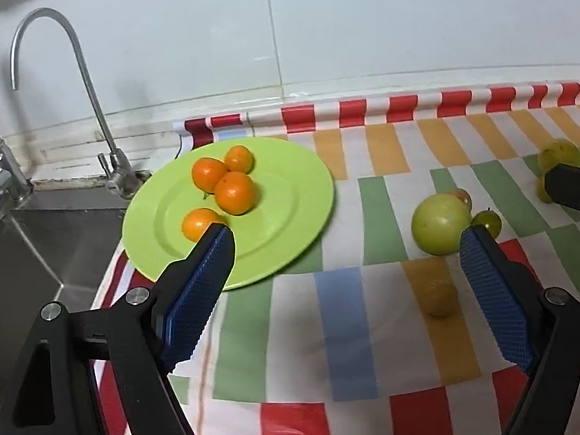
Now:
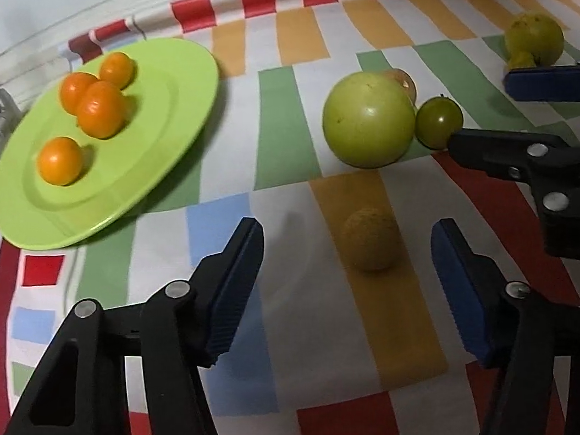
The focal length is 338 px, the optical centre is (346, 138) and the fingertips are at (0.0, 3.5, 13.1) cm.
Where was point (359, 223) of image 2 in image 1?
[432, 288]
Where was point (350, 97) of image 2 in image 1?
[432, 211]
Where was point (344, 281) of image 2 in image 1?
[422, 322]
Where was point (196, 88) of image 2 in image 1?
[315, 188]
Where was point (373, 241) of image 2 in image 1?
[440, 299]
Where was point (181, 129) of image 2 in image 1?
[308, 219]
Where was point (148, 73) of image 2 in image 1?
[265, 166]
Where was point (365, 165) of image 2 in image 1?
[437, 254]
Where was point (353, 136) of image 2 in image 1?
[432, 236]
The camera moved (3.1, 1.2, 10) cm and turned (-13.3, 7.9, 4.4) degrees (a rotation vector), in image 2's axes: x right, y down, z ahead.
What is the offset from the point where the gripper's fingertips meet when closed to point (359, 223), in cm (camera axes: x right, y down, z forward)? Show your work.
Same point in image 1: (432, 288)
Lens distortion: too large to triangulate
Depth ≈ 13.5 cm
Right of the camera = (x - centre x) * depth / focal length = (359 - 346) * 13.5 / 338 = 0.5 cm
Down from the camera = (y - centre y) * depth / focal length = (223 - 138) * 13.5 / 338 = 3.4 cm
From the fingertips = (right, down, depth) - fingertips = (0.5, 3.4, 13.5) - (0.0, 3.5, 13.1) = (0.5, -0.1, 0.4) cm
Would closing now pinch that exact spot? yes
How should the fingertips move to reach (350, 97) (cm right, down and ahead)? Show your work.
Same point in image 1: (432, 211)
Lens distortion: too large to triangulate
Depth ≈ 16.2 cm
Right of the camera = (x - centre x) * depth / focal length = (350 - 346) * 16.2 / 338 = 0.2 cm
Down from the camera = (y - centre y) * depth / focal length = (97 - 138) * 16.2 / 338 = -2.0 cm
From the fingertips = (right, down, depth) - fingertips = (0.2, -2.0, 16.2) - (0.0, 3.5, 13.1) = (0.2, -5.5, 3.1) cm
Would closing now pinch that exact spot? no
